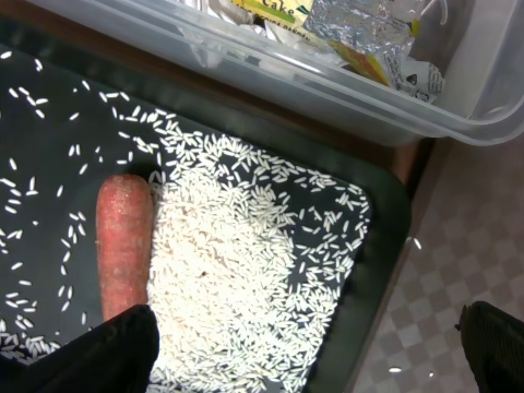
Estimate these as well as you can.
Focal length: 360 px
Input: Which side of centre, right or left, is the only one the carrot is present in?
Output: left
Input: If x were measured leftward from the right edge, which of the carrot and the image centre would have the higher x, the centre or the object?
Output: the object
